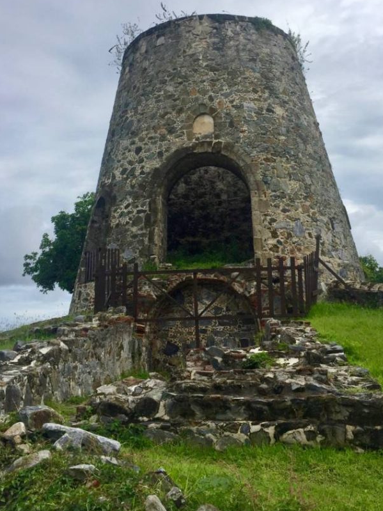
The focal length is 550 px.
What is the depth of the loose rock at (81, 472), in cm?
333.0
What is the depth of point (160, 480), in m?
3.36
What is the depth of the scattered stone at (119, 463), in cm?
358.4
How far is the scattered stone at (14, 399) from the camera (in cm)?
559.0
